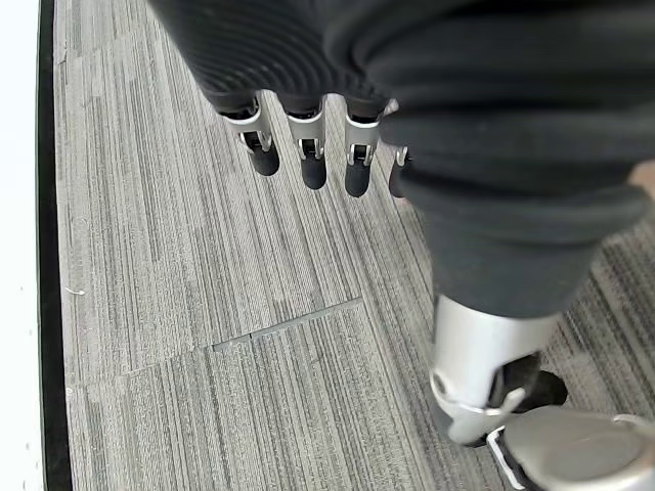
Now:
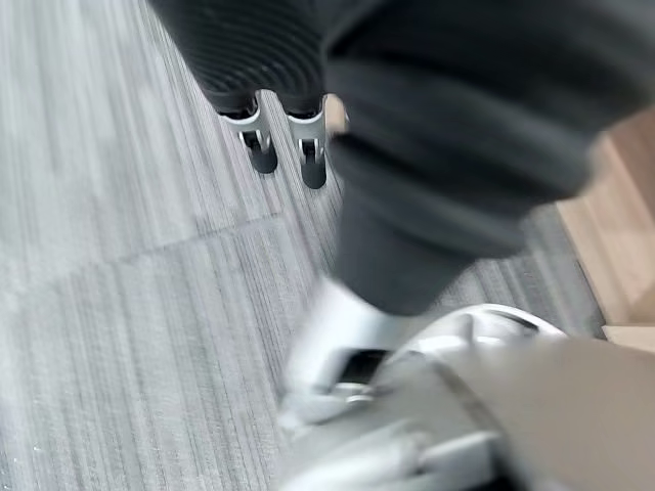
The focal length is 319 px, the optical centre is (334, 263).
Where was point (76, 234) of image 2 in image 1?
[174, 321]
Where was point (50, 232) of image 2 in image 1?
[153, 319]
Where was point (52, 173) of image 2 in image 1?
[154, 262]
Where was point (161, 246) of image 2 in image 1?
[247, 333]
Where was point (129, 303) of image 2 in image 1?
[218, 391]
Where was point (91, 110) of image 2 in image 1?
[185, 201]
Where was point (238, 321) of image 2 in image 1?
[322, 417]
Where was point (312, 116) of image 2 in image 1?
on the gripper
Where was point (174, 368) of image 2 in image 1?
[260, 464]
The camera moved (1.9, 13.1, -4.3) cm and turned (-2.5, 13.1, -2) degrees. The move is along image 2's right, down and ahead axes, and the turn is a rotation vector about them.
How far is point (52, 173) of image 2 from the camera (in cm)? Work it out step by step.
Match in image 1: (154, 262)
Lens distortion: small
With the camera's turn undone = (154, 262) rotated by (2.5, -13.1, 2) degrees = (41, 238)
Parallax in y = 238 − 173 = 65 px
Pixels from centre = 238 − 263 = -25 px
Depth = (focal length × move down − pixels from centre × move ahead) ÷ parallax = (319 × 13.1 − (-25) × (-4.3)) ÷ 65 = (4178.9 − 107.5) ÷ 65 = 4071.4 ÷ 65 = 62.6 cm
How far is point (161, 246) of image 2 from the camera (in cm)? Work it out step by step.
Match in image 1: (247, 333)
Lens distortion: small
With the camera's turn undone = (247, 333) rotated by (2.5, -13.1, 2) degrees = (161, 320)
Parallax in y = 320 − 246 = 74 px
Pixels from centre = 320 − 263 = 57 px
Depth = (focal length × move down − pixels from centre × move ahead) ÷ parallax = (319 × 13.1 − 57 × (-4.3)) ÷ 74 = (4178.9 − (-245.1)) ÷ 74 = 4424 ÷ 74 = 59.8 cm
